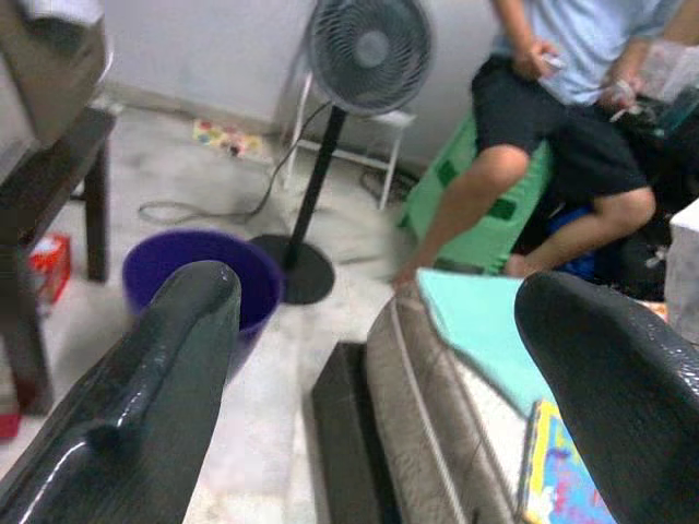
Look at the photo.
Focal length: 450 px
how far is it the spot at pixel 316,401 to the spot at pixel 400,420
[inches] approx 13.0 in
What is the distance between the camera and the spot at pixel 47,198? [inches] I'd say 24.1 in.
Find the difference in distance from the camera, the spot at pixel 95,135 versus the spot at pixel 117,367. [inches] About 27.6 in further away.
